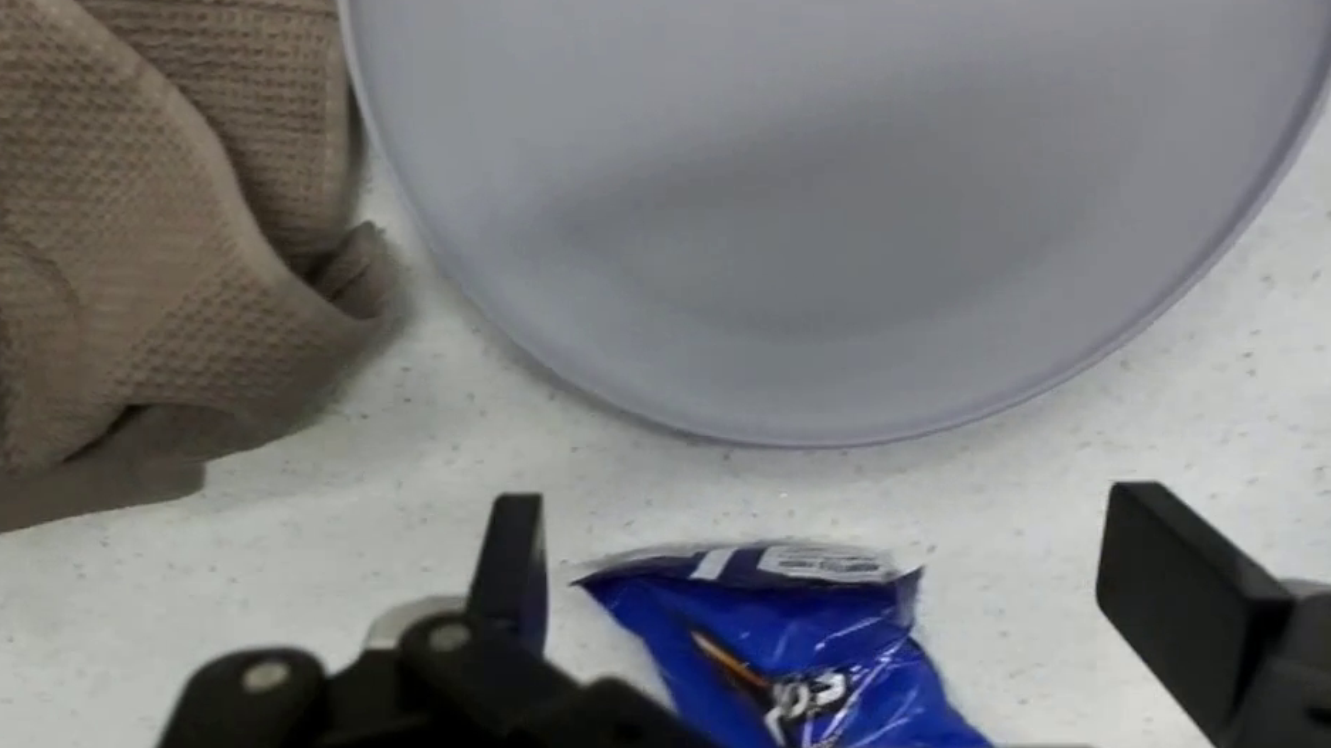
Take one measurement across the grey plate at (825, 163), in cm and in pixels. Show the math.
Physical size ≈ 24.9 cm
Edges: (398, 179), (1274, 179)
Apparent size = 1274 − 398 = 876 px
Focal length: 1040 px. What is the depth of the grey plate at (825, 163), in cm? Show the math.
Depth = focal length × physical size ÷ apparent size = 1040 × 24.9 ÷ 876 = 29.6 cm
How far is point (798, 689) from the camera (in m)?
0.34
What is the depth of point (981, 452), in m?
0.34
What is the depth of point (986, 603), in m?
0.37
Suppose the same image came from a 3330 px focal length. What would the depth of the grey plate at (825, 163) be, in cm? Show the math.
Depth = focal length × physical size ÷ apparent size = 3330 × 24.9 ÷ 876 = 94.7 cm
